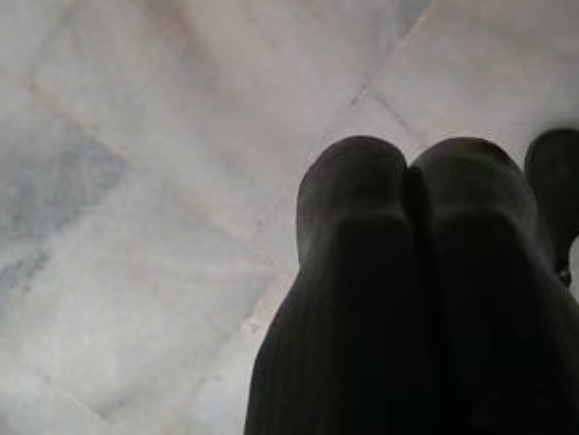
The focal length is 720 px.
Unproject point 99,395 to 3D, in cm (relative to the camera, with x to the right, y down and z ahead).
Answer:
(-18.6, 17.4, 75.7)

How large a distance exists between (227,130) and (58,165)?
0.574 feet

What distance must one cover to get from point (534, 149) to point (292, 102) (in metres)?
0.215

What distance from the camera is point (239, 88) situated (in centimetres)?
65.3

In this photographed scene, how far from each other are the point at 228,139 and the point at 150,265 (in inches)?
5.80

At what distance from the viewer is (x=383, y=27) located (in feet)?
1.995

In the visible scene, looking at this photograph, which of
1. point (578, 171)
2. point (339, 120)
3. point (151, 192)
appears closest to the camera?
point (578, 171)

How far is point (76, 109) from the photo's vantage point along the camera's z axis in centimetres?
69.9

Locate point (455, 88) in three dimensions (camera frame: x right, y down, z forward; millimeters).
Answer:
(143, -111, 603)

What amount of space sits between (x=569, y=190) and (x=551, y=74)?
100mm

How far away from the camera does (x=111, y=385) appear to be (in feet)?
2.461

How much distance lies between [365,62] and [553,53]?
160 millimetres

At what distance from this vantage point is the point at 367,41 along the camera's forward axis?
614 mm

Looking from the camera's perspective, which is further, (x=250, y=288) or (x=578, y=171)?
(x=250, y=288)

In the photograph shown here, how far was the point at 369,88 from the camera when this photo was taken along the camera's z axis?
2.041 ft

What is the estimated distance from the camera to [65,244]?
2.401 ft

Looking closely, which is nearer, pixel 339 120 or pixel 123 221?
pixel 339 120

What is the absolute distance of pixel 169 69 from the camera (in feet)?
2.186

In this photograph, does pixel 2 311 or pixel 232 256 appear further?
pixel 2 311

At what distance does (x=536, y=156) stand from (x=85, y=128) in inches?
16.40

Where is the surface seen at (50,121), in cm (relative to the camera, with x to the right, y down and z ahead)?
(-22.8, -9.3, 70.9)

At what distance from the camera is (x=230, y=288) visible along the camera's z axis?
2.278 feet

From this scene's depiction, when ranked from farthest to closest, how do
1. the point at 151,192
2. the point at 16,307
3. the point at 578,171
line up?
the point at 16,307
the point at 151,192
the point at 578,171
